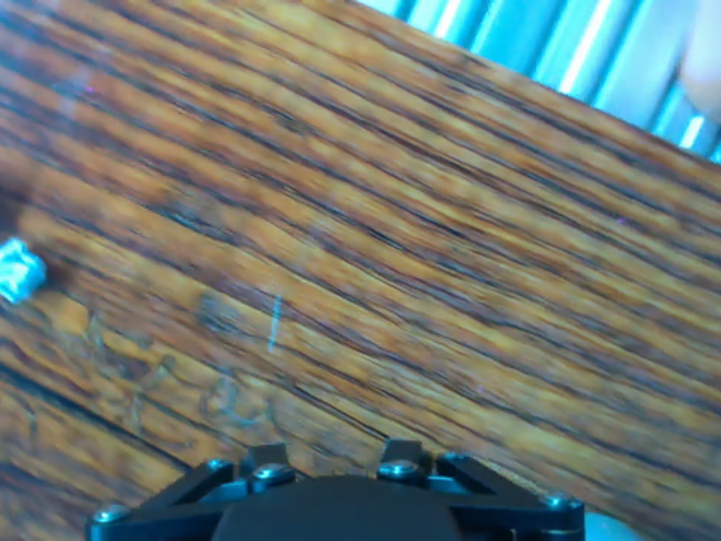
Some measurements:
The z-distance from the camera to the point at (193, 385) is 407 mm.
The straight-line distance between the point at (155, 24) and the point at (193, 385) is 210 mm.
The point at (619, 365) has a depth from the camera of 414 mm.
